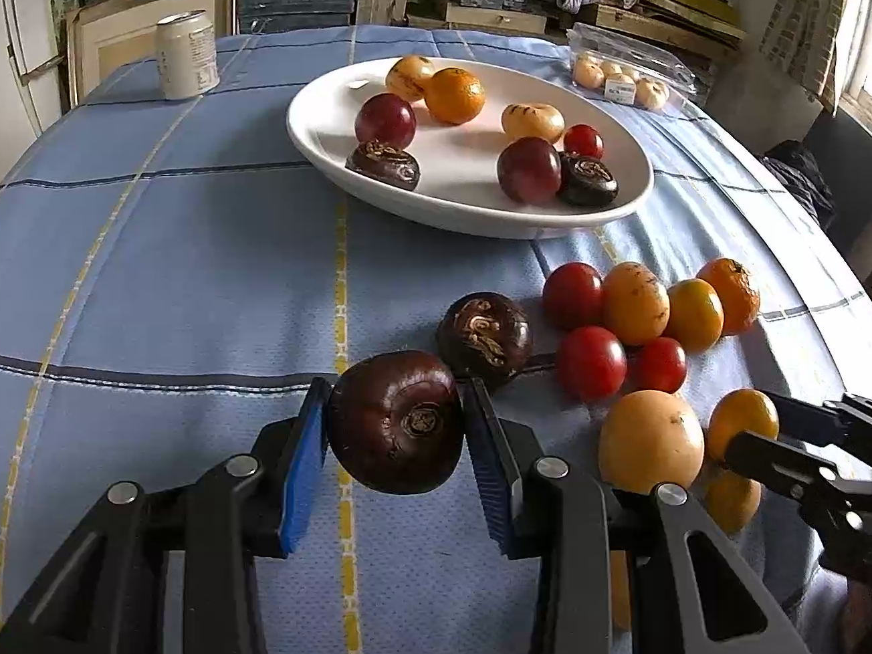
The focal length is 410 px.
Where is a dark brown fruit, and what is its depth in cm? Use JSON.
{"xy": [376, 160], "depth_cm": 20.7}
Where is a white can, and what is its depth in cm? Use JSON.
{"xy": [182, 36], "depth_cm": 29.9}
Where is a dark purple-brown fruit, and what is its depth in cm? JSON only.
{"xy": [394, 413], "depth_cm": 10.5}
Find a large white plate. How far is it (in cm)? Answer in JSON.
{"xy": [454, 180], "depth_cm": 25.0}
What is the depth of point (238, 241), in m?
0.21
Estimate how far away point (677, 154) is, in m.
0.34
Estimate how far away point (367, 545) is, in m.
0.12
